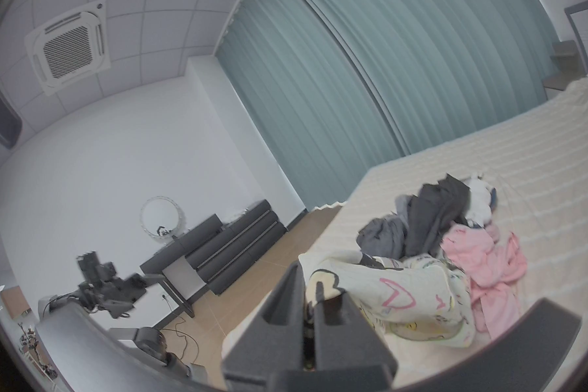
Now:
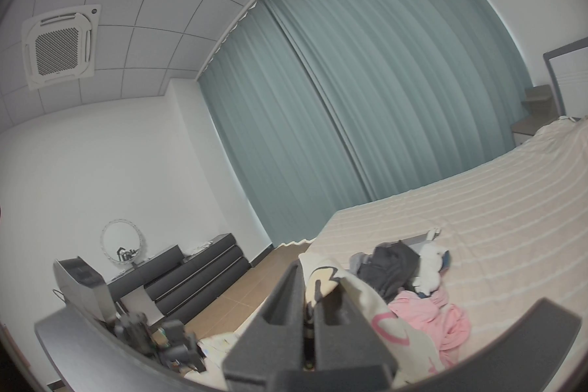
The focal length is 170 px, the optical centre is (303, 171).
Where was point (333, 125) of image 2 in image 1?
[361, 81]
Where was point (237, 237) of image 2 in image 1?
[271, 203]
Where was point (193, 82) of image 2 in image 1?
[212, 58]
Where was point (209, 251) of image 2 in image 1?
[246, 218]
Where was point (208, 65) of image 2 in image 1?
[225, 39]
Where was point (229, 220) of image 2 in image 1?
[263, 186]
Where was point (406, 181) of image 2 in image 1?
[441, 134]
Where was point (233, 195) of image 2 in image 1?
[265, 163]
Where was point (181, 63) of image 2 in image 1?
[197, 41]
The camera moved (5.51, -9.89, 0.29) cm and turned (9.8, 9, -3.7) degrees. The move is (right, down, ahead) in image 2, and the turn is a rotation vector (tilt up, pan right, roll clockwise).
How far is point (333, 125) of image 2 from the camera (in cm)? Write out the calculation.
In image 1: (361, 81)
Lens distortion: too large to triangulate
Estimated depth ≈ 147.6 cm
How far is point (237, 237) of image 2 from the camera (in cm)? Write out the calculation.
In image 1: (271, 203)
Lens distortion: small
With the camera's turn undone = (271, 203) rotated by (-9.8, -9, 3.7) degrees = (237, 233)
Disparity in y = 233 - 237 = -4 px, too small to triangulate
Estimated depth ≈ 203.6 cm
